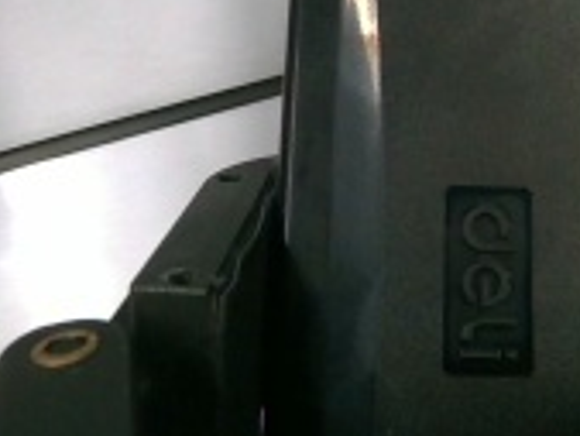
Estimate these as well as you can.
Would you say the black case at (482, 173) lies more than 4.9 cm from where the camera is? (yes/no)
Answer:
Yes.
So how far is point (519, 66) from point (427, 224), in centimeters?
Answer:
Around 2 cm.
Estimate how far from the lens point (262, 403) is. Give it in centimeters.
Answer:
Around 8 cm.
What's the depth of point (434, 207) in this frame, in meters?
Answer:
Around 0.08 m.
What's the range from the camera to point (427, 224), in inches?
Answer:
Around 3 in.
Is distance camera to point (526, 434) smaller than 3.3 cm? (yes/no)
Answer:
No.
